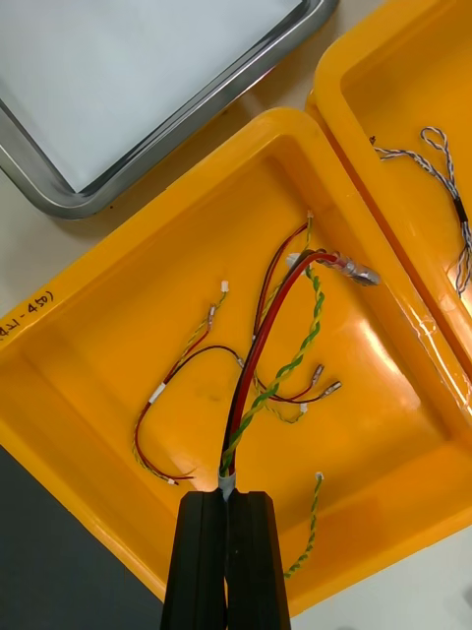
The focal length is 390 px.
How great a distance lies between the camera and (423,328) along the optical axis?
258 millimetres

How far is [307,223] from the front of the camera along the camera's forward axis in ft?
0.984

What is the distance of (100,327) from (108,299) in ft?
0.084

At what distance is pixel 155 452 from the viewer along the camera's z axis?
1.185 feet

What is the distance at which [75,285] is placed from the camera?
250 mm

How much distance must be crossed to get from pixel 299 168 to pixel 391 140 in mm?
84

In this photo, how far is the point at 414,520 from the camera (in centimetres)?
31.9

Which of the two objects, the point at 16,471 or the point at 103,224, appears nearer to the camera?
the point at 103,224

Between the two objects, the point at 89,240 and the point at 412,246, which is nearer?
the point at 412,246

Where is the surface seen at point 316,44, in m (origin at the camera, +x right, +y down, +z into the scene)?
(0.062, -0.189, 0.269)

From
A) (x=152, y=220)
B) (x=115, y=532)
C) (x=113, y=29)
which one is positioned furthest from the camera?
(x=115, y=532)

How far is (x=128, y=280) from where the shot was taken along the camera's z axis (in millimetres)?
314

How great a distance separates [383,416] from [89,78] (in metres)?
0.361

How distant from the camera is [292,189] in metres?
0.293

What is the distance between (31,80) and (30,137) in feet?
0.124

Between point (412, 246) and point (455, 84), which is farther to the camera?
point (455, 84)

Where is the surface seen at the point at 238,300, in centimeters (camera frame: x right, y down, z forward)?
(0.9, -1.1, 31.8)

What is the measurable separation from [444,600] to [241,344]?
381 mm

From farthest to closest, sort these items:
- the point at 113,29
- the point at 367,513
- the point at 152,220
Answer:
the point at 367,513
the point at 113,29
the point at 152,220

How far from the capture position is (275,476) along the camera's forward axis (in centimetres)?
36.9

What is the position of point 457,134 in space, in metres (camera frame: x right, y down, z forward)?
(0.169, -0.132, 0.281)

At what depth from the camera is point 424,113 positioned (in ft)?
0.911

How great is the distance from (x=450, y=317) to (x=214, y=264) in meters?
0.172
